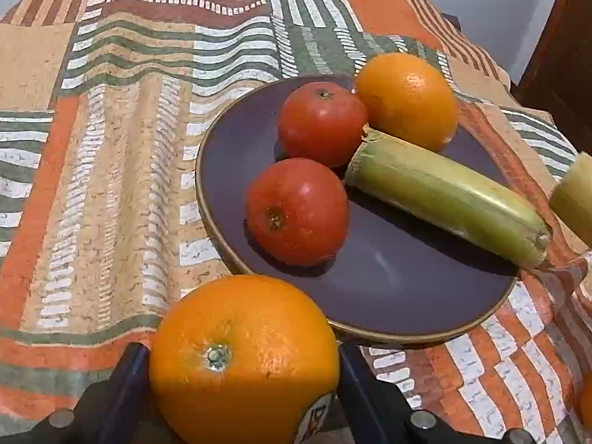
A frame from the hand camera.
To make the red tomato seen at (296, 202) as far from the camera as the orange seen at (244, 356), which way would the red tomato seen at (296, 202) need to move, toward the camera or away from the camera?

Toward the camera

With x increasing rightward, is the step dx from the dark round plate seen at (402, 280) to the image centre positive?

No

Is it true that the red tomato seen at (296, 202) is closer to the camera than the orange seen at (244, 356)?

No

